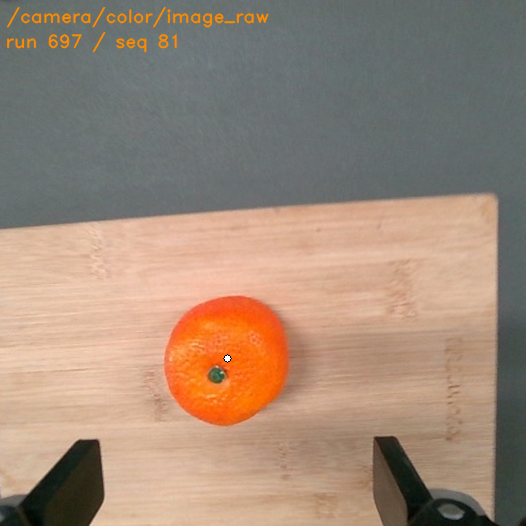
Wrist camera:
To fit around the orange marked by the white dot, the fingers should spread 2.6 inches.
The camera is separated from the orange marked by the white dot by 9.3 inches.
